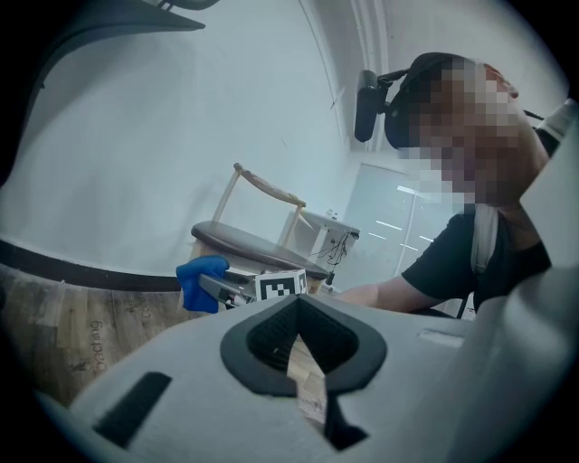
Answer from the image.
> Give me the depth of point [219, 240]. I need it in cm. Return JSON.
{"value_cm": 24}
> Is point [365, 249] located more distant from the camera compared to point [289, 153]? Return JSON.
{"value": true}
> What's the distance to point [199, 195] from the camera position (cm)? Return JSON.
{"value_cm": 53}
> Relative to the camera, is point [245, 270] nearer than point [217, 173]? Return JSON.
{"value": true}
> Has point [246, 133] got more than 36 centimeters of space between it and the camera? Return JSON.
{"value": true}
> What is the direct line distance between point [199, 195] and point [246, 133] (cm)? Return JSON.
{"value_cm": 40}
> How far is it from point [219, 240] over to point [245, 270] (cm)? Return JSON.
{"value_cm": 9}
